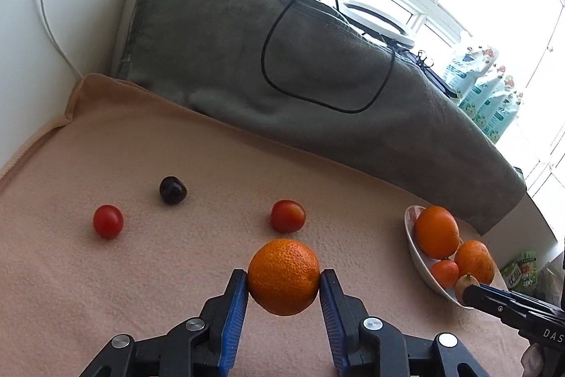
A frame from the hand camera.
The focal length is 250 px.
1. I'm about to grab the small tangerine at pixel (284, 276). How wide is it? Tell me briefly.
About 0.033 m, judging by the image.
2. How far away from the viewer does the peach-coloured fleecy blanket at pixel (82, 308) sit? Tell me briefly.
Somewhere near 0.114 m.
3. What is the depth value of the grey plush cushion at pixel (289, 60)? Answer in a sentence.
It's roughly 0.259 m from the lens.
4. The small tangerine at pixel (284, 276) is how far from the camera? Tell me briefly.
Maybe 0.107 m.
